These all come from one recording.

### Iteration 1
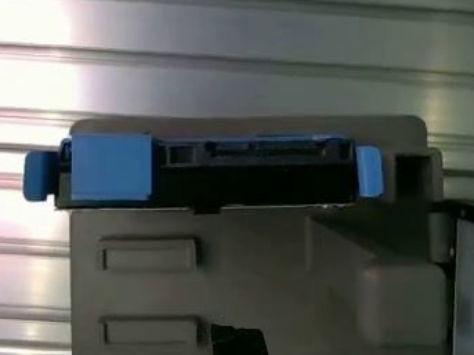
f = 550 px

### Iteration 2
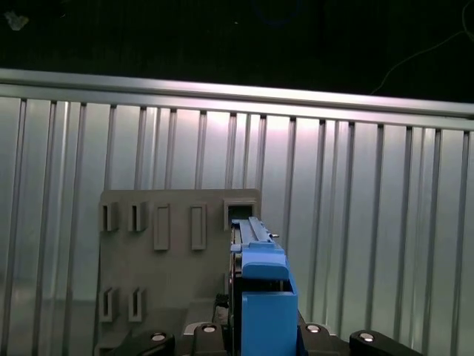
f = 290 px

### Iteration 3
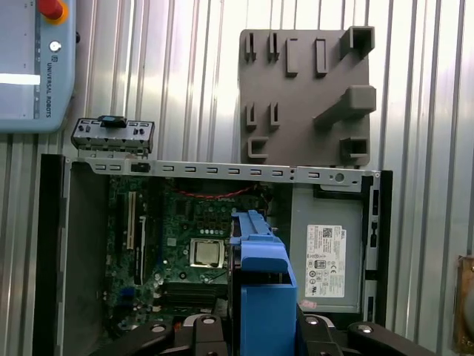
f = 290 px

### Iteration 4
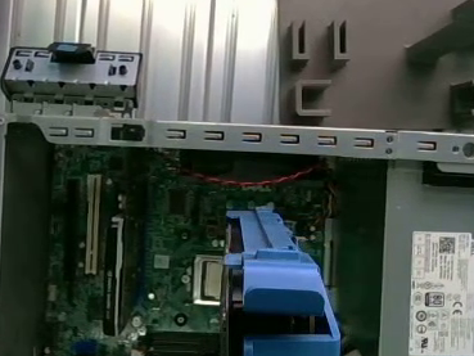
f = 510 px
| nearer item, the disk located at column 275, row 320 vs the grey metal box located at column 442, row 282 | the disk |
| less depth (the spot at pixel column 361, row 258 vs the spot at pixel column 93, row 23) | the spot at pixel column 361, row 258 |
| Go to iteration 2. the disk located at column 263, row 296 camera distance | 10.5 centimeters |
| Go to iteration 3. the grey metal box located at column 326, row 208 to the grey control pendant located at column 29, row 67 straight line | 45.8 centimeters |
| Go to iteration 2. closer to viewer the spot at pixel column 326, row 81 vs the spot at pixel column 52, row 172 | the spot at pixel column 52, row 172 |
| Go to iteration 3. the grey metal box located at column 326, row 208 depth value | 31.3 centimeters |
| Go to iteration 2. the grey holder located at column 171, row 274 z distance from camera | 37.5 centimeters |
